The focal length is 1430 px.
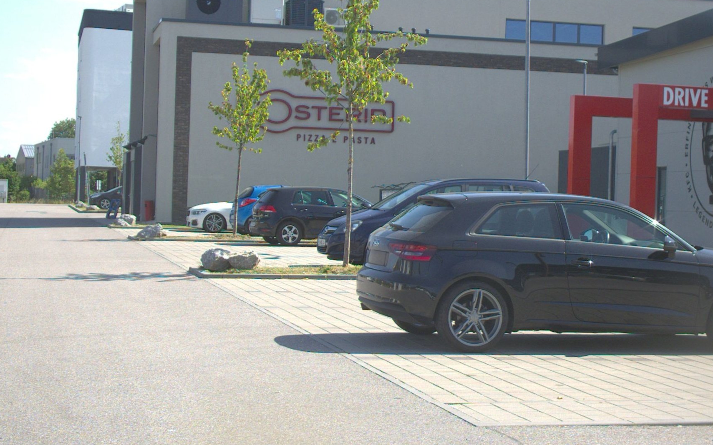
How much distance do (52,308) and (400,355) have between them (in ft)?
19.7

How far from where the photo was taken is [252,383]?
10.7m

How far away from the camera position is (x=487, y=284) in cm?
1270

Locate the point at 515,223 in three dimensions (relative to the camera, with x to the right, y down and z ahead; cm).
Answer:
(154, 1, 1388)

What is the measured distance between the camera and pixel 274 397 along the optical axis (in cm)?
988

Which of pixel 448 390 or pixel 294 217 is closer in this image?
pixel 448 390

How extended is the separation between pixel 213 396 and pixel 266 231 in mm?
25434

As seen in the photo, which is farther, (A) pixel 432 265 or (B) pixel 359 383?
(A) pixel 432 265

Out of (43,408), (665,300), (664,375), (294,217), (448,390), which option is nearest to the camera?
(43,408)

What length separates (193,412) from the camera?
933cm

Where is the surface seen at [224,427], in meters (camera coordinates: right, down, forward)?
(-0.80, 1.23, 8.66)

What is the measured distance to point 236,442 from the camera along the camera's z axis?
820cm

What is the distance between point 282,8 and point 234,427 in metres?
43.2

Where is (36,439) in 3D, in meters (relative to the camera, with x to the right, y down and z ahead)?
(-1.86, 1.25, 8.32)

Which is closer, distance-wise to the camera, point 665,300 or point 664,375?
point 664,375

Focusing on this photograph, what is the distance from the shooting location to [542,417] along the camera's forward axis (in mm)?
9191

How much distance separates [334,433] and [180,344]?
4.94 metres

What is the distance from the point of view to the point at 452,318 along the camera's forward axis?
40.5ft

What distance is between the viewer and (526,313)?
12547mm

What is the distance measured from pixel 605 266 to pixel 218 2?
129 feet

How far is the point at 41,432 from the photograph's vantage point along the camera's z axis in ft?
28.2

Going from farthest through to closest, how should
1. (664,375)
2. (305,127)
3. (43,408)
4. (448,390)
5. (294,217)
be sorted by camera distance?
1. (305,127)
2. (294,217)
3. (664,375)
4. (448,390)
5. (43,408)

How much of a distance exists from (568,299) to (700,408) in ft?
9.14
